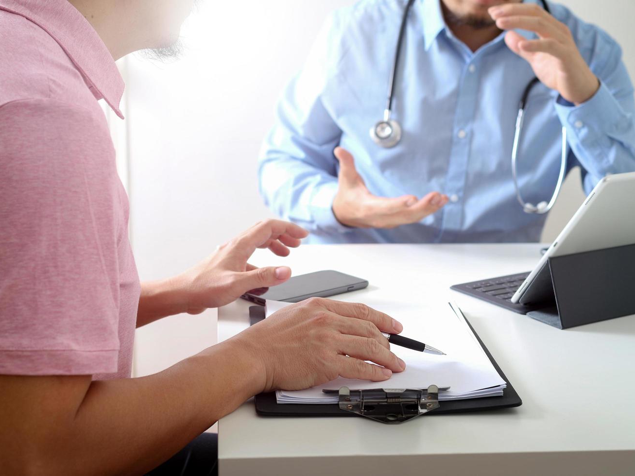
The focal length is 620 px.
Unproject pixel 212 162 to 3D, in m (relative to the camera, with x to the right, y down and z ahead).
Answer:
(-0.38, -0.27, 2.25)

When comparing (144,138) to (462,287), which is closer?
(462,287)

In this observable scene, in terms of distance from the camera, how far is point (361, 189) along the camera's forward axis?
1.46 metres

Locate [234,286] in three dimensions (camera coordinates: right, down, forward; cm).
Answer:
(-12, 7, 92)

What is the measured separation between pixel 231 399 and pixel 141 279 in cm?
181

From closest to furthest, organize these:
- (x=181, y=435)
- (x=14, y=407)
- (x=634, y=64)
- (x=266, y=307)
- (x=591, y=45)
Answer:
(x=14, y=407) → (x=181, y=435) → (x=266, y=307) → (x=591, y=45) → (x=634, y=64)

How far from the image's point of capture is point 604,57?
1686 mm

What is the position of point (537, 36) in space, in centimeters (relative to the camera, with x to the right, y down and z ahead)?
(61, -56, 171)

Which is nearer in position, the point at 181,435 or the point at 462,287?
the point at 181,435

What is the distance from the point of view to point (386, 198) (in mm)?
1349

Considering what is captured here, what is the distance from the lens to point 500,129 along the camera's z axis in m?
1.65

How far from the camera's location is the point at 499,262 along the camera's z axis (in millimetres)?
1257

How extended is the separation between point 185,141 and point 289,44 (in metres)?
0.50

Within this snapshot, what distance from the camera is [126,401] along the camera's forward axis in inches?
23.0

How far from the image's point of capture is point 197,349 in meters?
2.38

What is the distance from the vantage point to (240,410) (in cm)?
63

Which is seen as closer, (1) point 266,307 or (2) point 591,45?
(1) point 266,307

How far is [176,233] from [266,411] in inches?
69.2

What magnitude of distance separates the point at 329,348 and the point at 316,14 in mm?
1702

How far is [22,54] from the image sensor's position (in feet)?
1.91

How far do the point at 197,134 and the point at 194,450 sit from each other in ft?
4.77

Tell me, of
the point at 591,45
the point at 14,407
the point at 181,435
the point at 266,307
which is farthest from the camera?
the point at 591,45

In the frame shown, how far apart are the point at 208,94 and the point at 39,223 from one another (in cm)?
175
